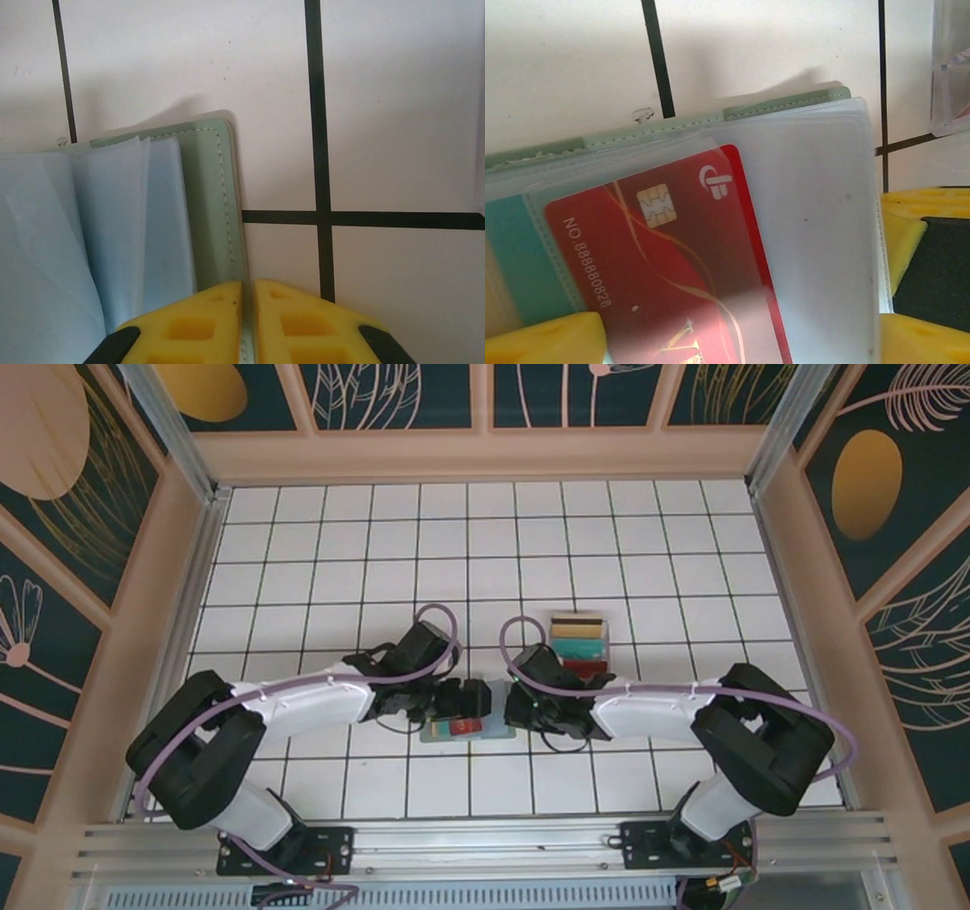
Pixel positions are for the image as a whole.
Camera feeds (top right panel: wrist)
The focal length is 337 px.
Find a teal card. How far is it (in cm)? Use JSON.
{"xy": [509, 255], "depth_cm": 8.2}
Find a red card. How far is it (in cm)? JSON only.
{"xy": [674, 289], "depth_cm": 9.5}
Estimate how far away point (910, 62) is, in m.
0.152
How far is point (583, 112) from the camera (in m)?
0.091
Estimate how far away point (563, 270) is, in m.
0.085
